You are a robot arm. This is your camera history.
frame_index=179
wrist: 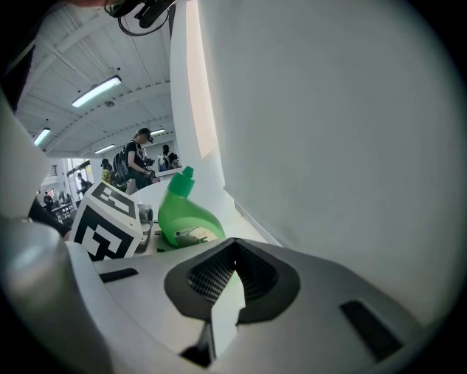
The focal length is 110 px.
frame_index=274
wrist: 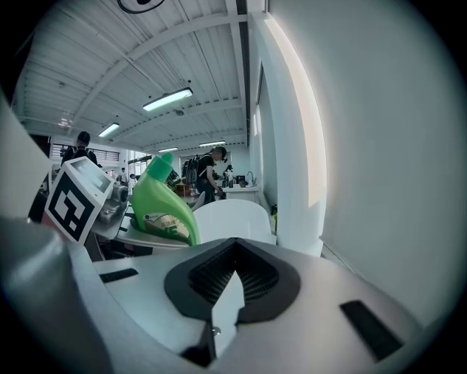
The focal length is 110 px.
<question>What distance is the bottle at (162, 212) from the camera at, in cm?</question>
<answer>13.6 centimeters.</answer>
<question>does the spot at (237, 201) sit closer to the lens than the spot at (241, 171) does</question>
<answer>Yes.</answer>
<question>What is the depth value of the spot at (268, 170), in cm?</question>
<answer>164.6 centimeters.</answer>
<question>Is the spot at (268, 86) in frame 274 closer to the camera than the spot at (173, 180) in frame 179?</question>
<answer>No.</answer>
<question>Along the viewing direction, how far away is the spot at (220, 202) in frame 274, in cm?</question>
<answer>117.7 centimeters.</answer>
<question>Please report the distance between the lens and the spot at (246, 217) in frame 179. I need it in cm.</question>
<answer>56.8 centimeters.</answer>
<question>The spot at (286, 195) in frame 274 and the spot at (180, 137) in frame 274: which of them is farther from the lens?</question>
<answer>The spot at (180, 137) in frame 274.</answer>
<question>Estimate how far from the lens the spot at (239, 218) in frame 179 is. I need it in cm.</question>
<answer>59.3 centimeters.</answer>
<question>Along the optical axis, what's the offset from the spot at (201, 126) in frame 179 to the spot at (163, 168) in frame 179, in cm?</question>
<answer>89.3 centimeters.</answer>
